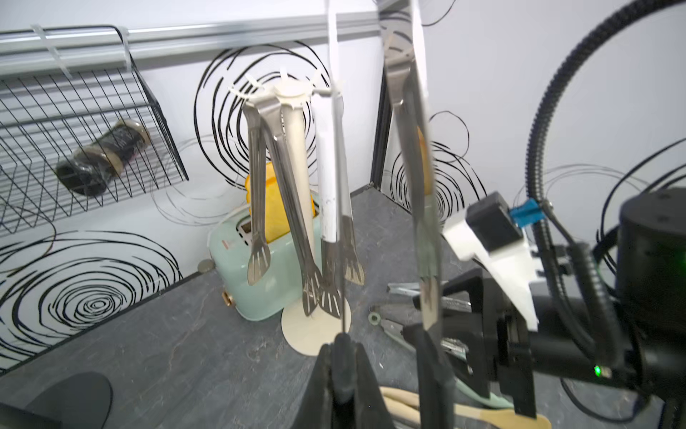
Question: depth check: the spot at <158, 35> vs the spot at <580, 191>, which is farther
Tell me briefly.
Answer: The spot at <580, 191>.

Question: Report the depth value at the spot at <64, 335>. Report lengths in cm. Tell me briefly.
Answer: It's roughly 46.7cm from the lens.

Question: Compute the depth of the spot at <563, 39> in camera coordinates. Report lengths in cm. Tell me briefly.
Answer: Roughly 37.3cm from the viewpoint.

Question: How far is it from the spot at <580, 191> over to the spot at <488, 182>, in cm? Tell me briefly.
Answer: Looks like 15.3cm.

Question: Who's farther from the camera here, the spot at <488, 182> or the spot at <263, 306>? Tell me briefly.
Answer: the spot at <488, 182>

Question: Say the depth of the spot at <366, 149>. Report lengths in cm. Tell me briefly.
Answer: 74.7cm or so.

